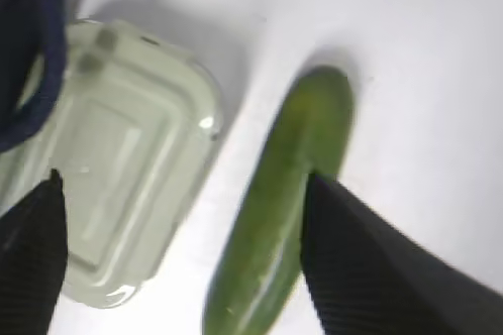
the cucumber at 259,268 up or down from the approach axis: down
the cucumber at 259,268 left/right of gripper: right
